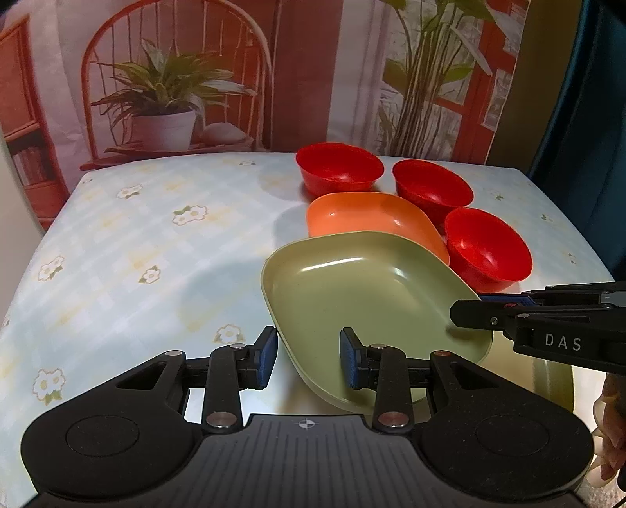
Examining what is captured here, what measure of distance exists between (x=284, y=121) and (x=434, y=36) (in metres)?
0.348

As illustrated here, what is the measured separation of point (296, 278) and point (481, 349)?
139mm

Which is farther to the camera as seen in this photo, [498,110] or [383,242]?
[498,110]

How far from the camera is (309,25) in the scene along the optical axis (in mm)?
376

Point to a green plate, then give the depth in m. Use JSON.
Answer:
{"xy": [367, 296], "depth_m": 0.203}

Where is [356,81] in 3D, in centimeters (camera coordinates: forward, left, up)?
(46.3, -9.5, 33.9)

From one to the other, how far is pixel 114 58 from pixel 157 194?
1.081 ft

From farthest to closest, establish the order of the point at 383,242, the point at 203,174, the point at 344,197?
the point at 203,174 > the point at 344,197 > the point at 383,242

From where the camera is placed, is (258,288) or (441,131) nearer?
(258,288)

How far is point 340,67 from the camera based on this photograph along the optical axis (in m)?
0.442

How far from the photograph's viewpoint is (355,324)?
18.4 cm

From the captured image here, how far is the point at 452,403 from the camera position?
0.197 ft

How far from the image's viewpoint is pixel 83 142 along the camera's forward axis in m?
0.478

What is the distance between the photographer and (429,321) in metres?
0.190

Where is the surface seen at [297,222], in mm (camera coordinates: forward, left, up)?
(347, 9, 47)

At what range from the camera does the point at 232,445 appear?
51 mm

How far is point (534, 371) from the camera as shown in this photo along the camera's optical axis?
8.37 inches

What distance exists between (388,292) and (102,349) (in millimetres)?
253

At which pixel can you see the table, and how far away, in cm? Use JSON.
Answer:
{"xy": [116, 250], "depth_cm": 29.5}
